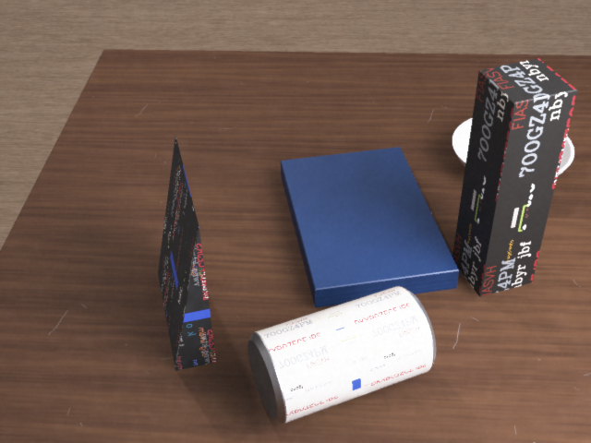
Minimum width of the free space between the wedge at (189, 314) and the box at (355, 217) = 3in
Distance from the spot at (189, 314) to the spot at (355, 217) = 8in
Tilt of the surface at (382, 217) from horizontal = 0°
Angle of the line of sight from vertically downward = 50°
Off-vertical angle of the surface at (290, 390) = 29°
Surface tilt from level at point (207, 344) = 90°
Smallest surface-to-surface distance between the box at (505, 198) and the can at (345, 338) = 3in
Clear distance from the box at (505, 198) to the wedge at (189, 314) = 9in
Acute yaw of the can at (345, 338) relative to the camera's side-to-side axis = 23°
